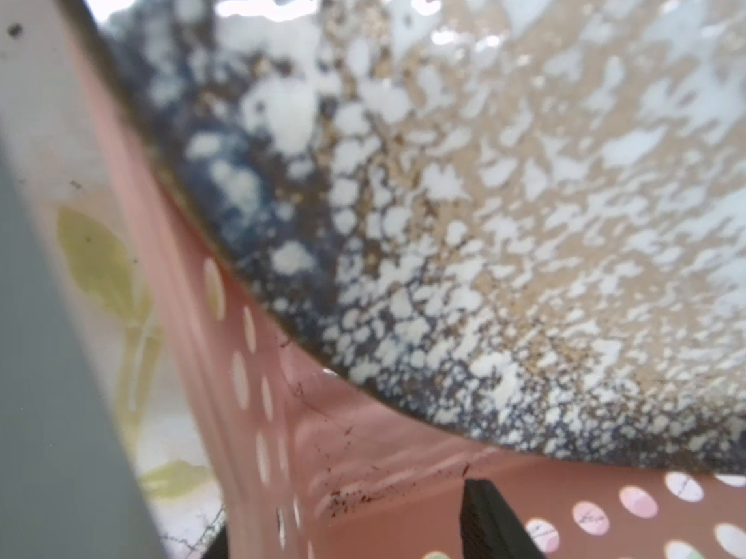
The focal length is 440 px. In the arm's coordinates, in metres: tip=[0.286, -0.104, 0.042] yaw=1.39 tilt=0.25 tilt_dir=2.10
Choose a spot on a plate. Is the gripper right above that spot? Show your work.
Plate: at (728, 210)
Where the gripper would land: (356, 442)
Gap right in the picture ≈ 0.058 m
Gap up in the picture ≈ 0.062 m
Picture right, in the arm's axes = (cos(yaw), sin(yaw)) = (cos(1.39), sin(1.39)) = (0.180, 0.984)
Picture up, in the arm's axes = (-sin(yaw), cos(yaw)) = (-0.984, 0.180)
Move = gap right × picture right + gap up × picture up = 0.058 × (0.180, 0.984) + 0.062 × (-0.984, 0.180) = (-0.051, 0.068) m
New position = tip + move = (0.286, -0.104) + (-0.051, 0.068) = (0.235, -0.036) m
Length of the move = √((-0.051)² + 0.068²) = 0.085 m
Lined up (within 0.02 m)? 0.085 ≥ 0.02, so no
